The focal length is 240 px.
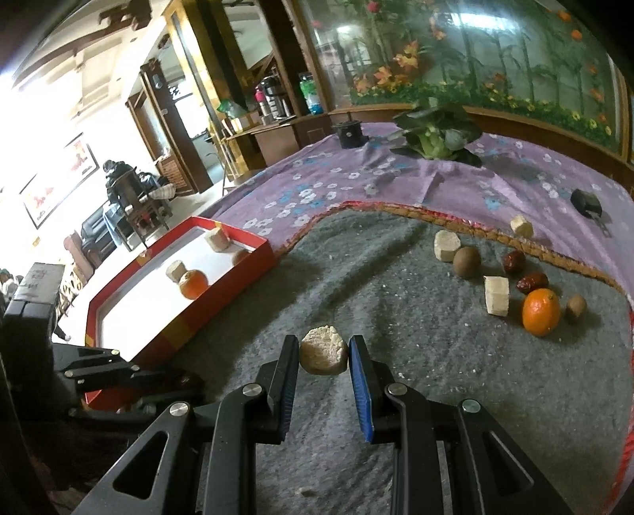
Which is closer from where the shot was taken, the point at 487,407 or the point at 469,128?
the point at 487,407

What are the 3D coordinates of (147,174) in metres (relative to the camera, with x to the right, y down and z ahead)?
(-2.533, -1.576, 2.691)

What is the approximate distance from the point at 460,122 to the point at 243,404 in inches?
17.32

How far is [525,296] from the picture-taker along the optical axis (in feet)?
0.493

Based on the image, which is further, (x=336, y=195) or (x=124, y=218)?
(x=124, y=218)

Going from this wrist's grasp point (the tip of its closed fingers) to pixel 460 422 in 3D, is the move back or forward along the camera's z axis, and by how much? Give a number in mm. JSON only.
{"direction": "back", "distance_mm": 71}

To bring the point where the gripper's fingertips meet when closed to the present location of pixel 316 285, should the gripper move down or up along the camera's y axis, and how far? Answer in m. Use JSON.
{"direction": "up", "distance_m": 0.034}

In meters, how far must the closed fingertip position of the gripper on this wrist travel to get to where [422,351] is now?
0.075

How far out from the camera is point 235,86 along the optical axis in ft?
5.188

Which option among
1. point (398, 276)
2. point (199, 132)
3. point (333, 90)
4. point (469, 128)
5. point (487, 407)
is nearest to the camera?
point (487, 407)

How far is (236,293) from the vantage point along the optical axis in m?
0.231

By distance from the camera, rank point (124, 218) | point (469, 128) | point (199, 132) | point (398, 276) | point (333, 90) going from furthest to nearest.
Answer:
point (199, 132), point (124, 218), point (333, 90), point (469, 128), point (398, 276)

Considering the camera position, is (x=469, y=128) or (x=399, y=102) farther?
(x=399, y=102)

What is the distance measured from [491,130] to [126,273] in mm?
1454

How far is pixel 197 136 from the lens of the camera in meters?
3.383

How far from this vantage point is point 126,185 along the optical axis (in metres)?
2.088

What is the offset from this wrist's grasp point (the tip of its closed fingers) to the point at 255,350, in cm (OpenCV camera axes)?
(-5.2, 1.8, 5.7)

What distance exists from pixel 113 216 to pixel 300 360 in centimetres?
376.4

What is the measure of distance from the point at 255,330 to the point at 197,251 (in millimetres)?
207

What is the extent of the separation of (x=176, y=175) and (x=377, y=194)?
4283 millimetres

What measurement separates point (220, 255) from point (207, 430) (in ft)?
0.903

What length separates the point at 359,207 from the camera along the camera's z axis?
28.9cm

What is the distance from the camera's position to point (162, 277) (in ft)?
1.013

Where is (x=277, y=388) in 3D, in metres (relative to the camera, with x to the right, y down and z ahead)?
(-0.015, 0.037, 0.079)

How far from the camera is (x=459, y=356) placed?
0.142 m

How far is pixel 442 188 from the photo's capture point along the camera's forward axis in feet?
0.941

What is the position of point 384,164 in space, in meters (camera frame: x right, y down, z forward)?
(0.117, -0.213, 0.396)
